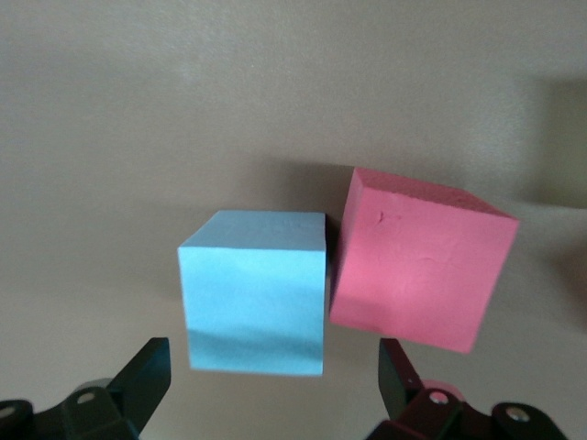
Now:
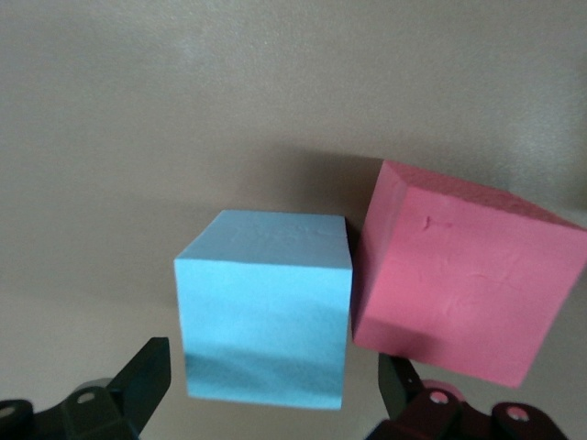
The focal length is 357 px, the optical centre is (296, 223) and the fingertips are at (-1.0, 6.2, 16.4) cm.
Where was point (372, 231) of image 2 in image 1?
[345, 225]
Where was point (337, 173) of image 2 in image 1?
[318, 176]
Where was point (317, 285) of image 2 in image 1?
[297, 267]
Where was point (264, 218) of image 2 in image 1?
[255, 216]
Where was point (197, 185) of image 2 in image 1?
[196, 189]
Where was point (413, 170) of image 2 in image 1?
[376, 174]
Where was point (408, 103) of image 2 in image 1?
[375, 114]
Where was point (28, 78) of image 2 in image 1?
[49, 100]
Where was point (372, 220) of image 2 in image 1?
[345, 216]
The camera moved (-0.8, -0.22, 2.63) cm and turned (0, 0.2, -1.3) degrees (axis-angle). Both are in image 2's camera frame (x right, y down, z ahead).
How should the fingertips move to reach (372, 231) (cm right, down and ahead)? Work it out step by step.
Match in image 1: (345, 225)
Lens distortion: small
Without the rotation = (345, 225) rotated by (0, -0.2, 1.3) degrees = (344, 226)
Shift in x = 344 − 372 = -28 px
Pixels from centre = 344 − 296 = 48 px
Depth = (focal length × move right − pixels from centre × move ahead) ÷ shift = (357 × (-0.8) − 48 × 2.63) ÷ (-28) = (-285.6 − 126.24) ÷ (-28) = -411.84 ÷ (-28) = 14.7 cm
Right of the camera = (x − centre x) × depth ÷ focal length = (372 − 296) × 14.7 ÷ 357 = 3.1 cm
Down from the camera = (y − centre y) × depth ÷ focal length = (231 − 223) × 14.7 ÷ 357 = 0.3 cm
From the fingertips = (right, down, depth) − fingertips = (3.1, 0.3, 14.7) − (-1.0, 6.2, 16.4) = (4.1, -5.9, -1.7) cm
Would the fingertips close on that exact spot? no
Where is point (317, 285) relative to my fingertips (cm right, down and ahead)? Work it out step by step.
Match in image 1: (297, 267)
Lens distortion: small
Without the rotation = (297, 267) rotated by (0, -0.2, 1.3) degrees = (295, 267)
Shift in x = 295 − 317 = -22 px
Pixels from centre = 295 − 296 = -1 px
Depth = (focal length × move right − pixels from centre × move ahead) ÷ shift = (357 × (-0.8) − (-1) × 2.63) ÷ (-22) = (-285.6 − (-2.63)) ÷ (-22) = -282.97 ÷ (-22) = 12.9 cm
Right of the camera = (x − centre x) × depth ÷ focal length = (317 − 296) × 12.9 ÷ 357 = 0.8 cm
Down from the camera = (y − centre y) × depth ÷ focal length = (285 − 223) × 12.9 ÷ 357 = 2.2 cm
From the fingertips = (right, down, depth) − fingertips = (0.8, 2.2, 12.9) − (-1.0, 6.2, 16.4) = (1.8, -4.0, -3.5) cm
Would the fingertips close on that exact spot? no
